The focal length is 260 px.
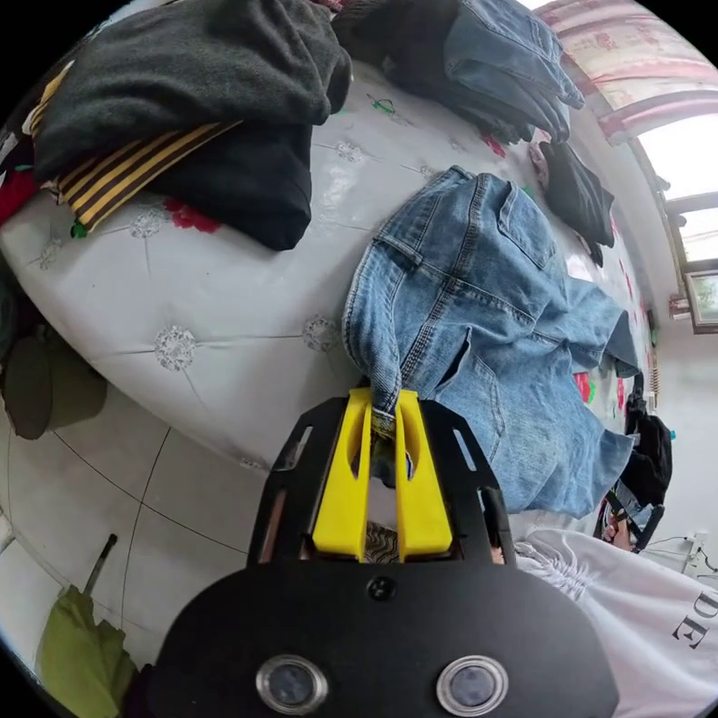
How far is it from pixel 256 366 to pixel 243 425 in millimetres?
49

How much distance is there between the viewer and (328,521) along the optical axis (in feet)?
0.20

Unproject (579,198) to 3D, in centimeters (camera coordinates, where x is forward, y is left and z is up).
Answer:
(38.5, -48.6, 39.5)

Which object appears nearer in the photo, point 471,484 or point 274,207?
point 471,484

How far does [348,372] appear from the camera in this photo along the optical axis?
0.23 m

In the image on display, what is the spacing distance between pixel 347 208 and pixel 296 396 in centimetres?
19.5

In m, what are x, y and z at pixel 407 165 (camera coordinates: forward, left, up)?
(0.287, -0.056, 0.262)

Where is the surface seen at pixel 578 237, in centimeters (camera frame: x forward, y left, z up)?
(51.4, -60.3, 37.2)

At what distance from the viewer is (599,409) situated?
1.534 feet

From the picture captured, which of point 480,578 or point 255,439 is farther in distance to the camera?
point 255,439

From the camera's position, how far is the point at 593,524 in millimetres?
484

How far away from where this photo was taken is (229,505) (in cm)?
85.3

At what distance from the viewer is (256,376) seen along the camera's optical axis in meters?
0.20

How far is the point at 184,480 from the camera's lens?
797mm

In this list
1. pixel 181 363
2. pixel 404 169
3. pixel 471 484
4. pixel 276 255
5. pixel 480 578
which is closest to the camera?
pixel 480 578

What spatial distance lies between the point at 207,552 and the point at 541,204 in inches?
63.62

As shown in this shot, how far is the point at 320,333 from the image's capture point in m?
0.22

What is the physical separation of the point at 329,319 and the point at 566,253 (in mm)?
611

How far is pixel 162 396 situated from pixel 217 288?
9.7 centimetres

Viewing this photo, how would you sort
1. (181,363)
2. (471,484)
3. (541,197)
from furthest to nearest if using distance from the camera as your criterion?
(541,197), (181,363), (471,484)

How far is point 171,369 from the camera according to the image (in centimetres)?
17.3

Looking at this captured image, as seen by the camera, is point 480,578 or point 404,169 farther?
point 404,169
